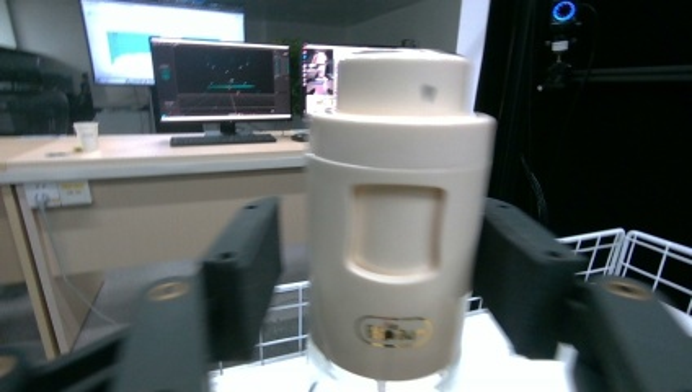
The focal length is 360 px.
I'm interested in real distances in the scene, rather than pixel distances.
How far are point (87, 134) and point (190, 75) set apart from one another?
0.469m

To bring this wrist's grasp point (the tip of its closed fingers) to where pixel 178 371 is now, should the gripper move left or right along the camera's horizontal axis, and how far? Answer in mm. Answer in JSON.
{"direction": "left", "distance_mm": 32}

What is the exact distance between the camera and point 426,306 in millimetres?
72

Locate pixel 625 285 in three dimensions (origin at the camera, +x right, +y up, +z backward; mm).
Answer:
(53, -17, -67)

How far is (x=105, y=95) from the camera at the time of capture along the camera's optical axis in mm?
3707

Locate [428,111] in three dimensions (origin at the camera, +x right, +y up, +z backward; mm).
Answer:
(15, 15, -65)

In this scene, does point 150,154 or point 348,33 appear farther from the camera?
point 348,33

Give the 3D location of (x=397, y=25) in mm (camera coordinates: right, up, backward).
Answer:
(642, 2138, -4413)

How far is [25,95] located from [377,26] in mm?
3999

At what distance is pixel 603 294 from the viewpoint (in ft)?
0.213

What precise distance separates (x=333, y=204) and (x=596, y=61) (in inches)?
50.80

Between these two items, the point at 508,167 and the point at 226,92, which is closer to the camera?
the point at 508,167

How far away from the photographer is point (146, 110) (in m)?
3.877

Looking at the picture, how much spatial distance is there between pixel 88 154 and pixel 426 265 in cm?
149.1

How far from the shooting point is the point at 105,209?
1.228 m

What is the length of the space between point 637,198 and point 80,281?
2023 millimetres

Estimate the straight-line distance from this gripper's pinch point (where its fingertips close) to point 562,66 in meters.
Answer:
1.255

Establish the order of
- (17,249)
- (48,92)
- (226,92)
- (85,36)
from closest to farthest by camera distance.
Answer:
(17,249) < (226,92) < (48,92) < (85,36)

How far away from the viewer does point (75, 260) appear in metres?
1.248

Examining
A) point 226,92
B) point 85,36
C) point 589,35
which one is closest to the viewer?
point 589,35

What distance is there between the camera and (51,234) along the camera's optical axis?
3.921ft

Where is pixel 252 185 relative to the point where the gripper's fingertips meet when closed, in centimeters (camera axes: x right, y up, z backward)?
(-37.7, 5.0, -127.6)

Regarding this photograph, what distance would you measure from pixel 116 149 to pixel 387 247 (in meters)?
1.550

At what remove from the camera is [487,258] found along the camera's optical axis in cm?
8.5

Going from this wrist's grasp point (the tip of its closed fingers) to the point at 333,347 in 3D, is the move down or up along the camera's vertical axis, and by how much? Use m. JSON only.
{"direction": "down", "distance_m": 0.026}

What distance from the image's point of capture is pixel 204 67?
60.56 inches

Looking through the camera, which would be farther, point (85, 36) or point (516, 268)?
point (85, 36)
